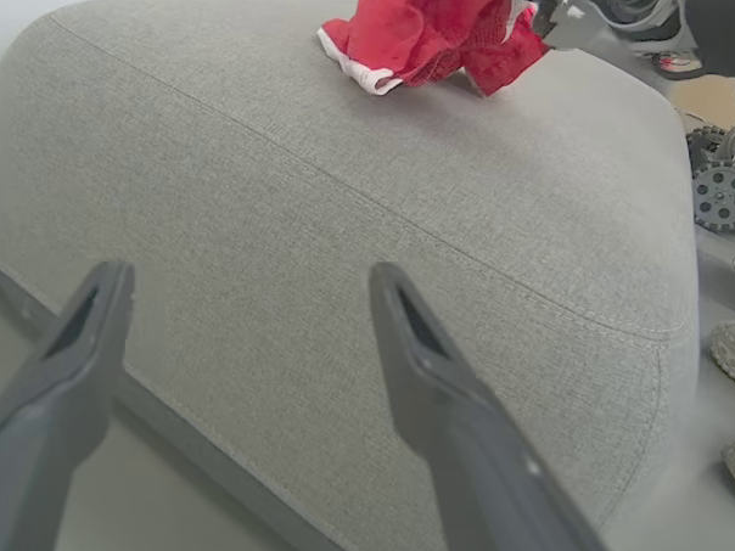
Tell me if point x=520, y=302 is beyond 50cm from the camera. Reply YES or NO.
NO
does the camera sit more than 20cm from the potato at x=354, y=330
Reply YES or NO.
potato not found
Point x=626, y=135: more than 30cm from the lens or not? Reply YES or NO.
YES
